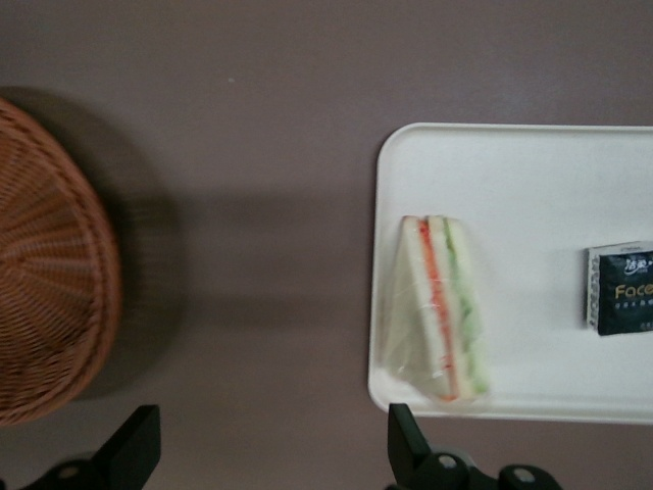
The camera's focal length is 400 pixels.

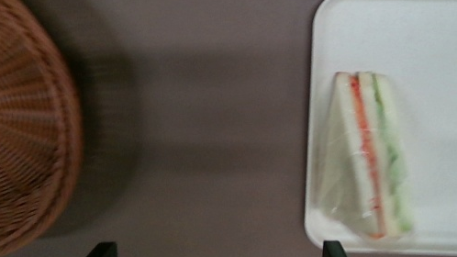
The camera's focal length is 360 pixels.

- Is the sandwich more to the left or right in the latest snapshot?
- right
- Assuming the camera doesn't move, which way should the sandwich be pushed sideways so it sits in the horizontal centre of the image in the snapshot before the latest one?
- left
